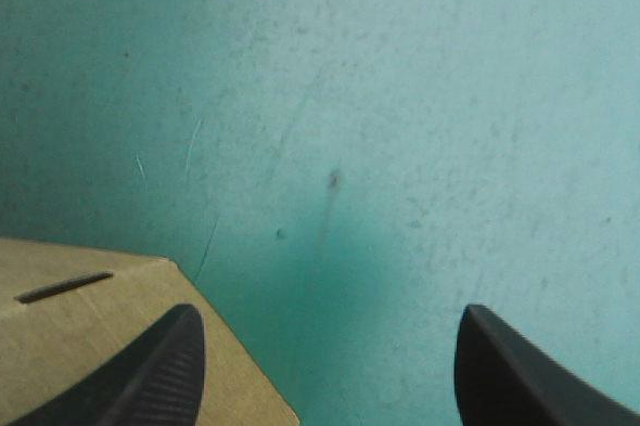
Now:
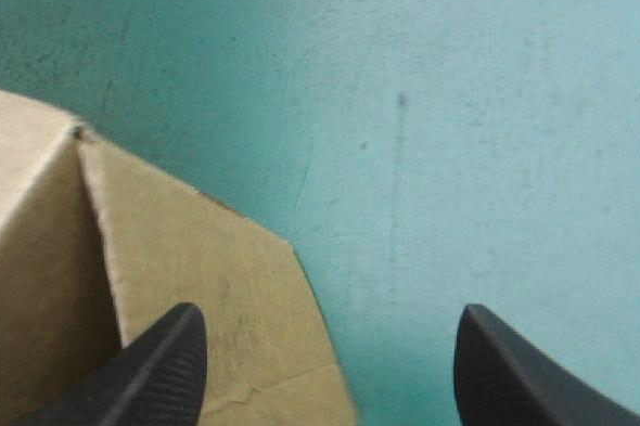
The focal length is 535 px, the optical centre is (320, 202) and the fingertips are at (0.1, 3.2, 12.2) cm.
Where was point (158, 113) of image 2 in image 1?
[16, 147]
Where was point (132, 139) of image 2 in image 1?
out of view
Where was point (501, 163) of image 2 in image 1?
[435, 278]
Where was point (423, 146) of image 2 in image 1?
[350, 245]
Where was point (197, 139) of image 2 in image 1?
[67, 190]
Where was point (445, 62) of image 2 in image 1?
[392, 138]
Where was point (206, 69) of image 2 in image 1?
[85, 93]
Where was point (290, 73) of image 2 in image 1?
[197, 118]
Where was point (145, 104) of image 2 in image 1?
out of view
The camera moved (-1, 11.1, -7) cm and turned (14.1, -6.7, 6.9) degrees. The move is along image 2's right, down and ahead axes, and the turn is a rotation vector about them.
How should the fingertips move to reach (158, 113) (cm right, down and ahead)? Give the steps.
In image 1: (16, 147)
Lens distortion: small
With the camera's turn undone = (16, 147) rotated by (-14.1, 6.7, -6.9) degrees = (94, 310)
Parallax in y = 310 - 113 = 197 px
Pixels from centre = 310 - 202 = 108 px
Depth = (focal length * move down - pixels from centre * move ahead) / parallax = (535 * 11.1 - 108 * (-7)) / 197 = (5938.5 - (-756)) / 197 = 6694.5 / 197 = 34.0 cm
Right of the camera = (x - centre x) * depth / focal length = (158 - 320) * 34.0 / 535 = -10.3 cm
Down from the camera = (y - centre y) * depth / focal length = (113 - 202) * 34.0 / 535 = -5.7 cm
From the fingertips = (right, down, depth) - fingertips = (-10.3, -5.7, 34.0) - (0.1, 3.2, 12.2) = (-10.4, -8.9, 21.8) cm
Between the fingers? no
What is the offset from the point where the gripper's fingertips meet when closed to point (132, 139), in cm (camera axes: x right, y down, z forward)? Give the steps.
In image 1: out of view, so can't triangulate
Estimated depth: about 33.7 cm
Right of the camera = (x - centre x) * depth / focal length = (132 - 320) * 33.7 / 535 = -11.8 cm
Down from the camera = (y - centre y) * depth / focal length = (139 - 202) * 33.7 / 535 = -4.0 cm
From the fingertips = (right, down, depth) - fingertips = (-11.8, -4.0, 33.7) - (0.1, 3.2, 12.2) = (-11.9, -7.2, 21.5) cm
Between the fingers? no
